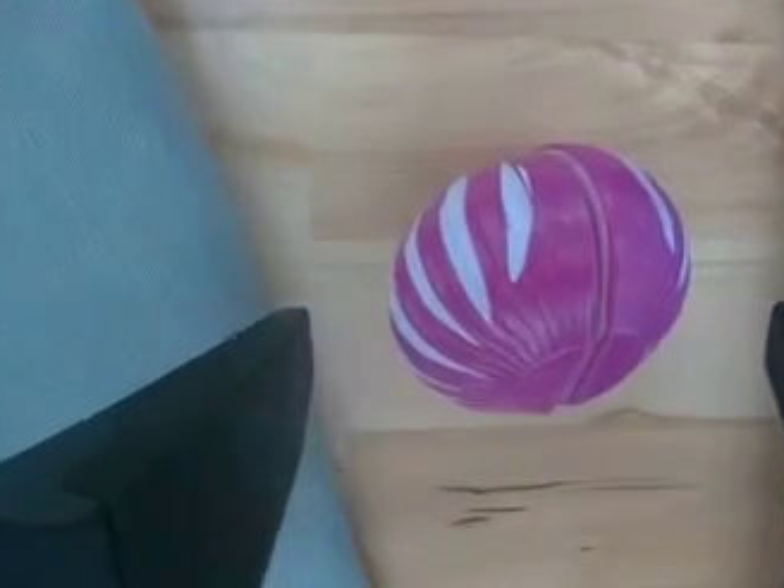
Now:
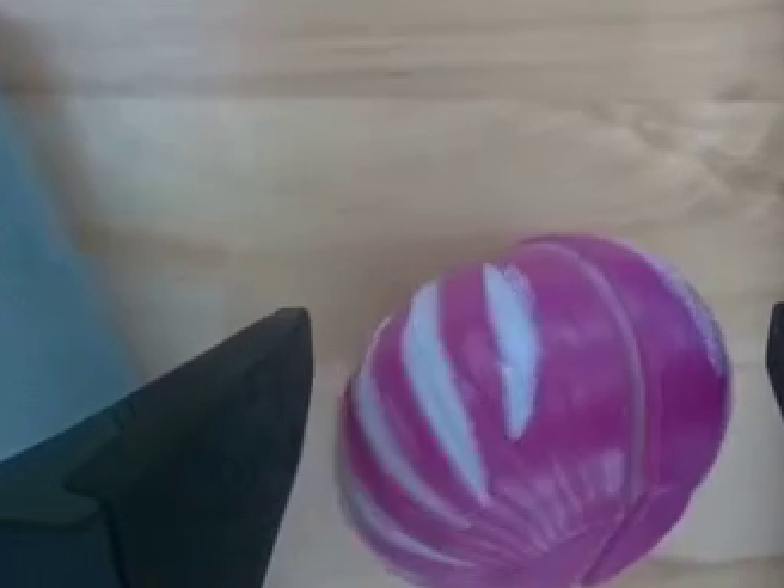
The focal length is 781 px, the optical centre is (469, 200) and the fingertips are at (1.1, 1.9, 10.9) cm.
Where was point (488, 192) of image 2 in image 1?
[517, 110]
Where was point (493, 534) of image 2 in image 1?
[498, 352]
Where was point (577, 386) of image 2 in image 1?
[561, 249]
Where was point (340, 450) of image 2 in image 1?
[392, 293]
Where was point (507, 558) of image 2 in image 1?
[508, 371]
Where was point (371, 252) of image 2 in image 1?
[421, 153]
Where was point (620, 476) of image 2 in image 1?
[589, 315]
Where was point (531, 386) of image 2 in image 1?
[527, 247]
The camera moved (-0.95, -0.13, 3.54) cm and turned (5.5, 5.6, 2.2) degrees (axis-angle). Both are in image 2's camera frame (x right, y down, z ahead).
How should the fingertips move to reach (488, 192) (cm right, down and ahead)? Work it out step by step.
In image 1: (517, 110)
Lens distortion: small
Corrected for the turn = (517, 110) rotated by (-5.5, -5.6, -2.2) degrees = (438, 185)
Shift in x = 438 - 488 = -50 px
Pixels from centre = 438 - 469 = -31 px
Depth = (focal length * move right - pixels from centre * move ahead) / shift = (781 * (-0.95) - (-31) * 3.54) / (-50) = (-741.95 - (-109.74)) / (-50) = -632.21 / (-50) = 12.6 cm
Right of the camera = (x - centre x) * depth / focal length = (488 - 469) * 12.6 / 781 = 0.3 cm
Down from the camera = (y - centre y) * depth / focal length = (192 - 200) * 12.6 / 781 = -0.1 cm
From the fingertips = (right, down, depth) - fingertips = (0.3, -0.1, 12.6) - (1.1, 1.9, 10.9) = (-0.8, -2.0, 1.7) cm
Would the fingertips close on that exact spot? no
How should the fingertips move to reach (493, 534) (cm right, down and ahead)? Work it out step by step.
In image 1: (498, 352)
Lens distortion: small
Corrected for the turn = (498, 352) rotated by (-5.5, -5.6, -2.2) degrees = (429, 432)
Shift in y = 432 - 534 = -102 px
Pixels from centre = 432 - 200 = 232 px
Depth = (focal length * move down - pixels from centre * move ahead) / shift = (781 * (-0.13) - 232 * 3.54) / (-102) = (-101.53 - 821.28) / (-102) = -922.81 / (-102) = 9.0 cm
Right of the camera = (x - centre x) * depth / focal length = (493 - 469) * 9.0 / 781 = 0.3 cm
Down from the camera = (y - centre y) * depth / focal length = (534 - 200) * 9.0 / 781 = 3.8 cm
From the fingertips = (right, down, depth) - fingertips = (0.3, 3.8, 9.0) - (1.1, 1.9, 10.9) = (-0.8, 1.9, -1.9) cm
Would the fingertips close on that exact spot? maybe
